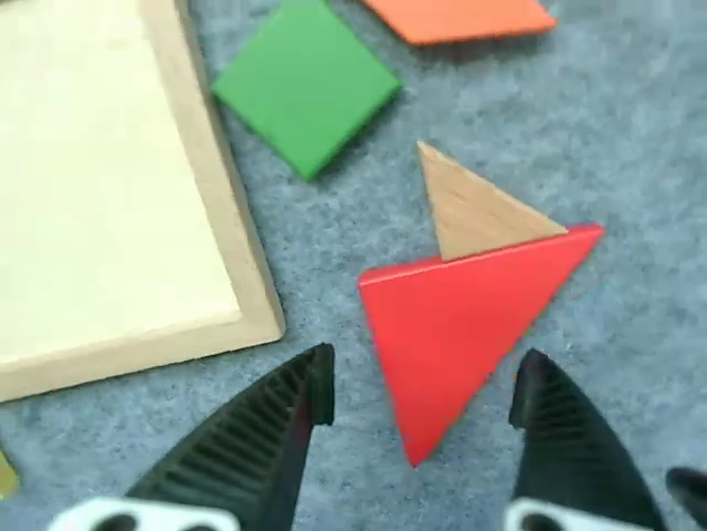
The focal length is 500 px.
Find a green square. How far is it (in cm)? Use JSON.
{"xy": [305, 83], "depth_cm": 12.9}
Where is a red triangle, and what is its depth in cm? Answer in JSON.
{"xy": [445, 320], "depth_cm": 14.6}
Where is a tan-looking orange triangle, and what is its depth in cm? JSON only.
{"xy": [477, 216], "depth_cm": 13.6}
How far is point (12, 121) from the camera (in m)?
0.145
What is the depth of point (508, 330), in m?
0.146
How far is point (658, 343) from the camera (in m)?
0.154
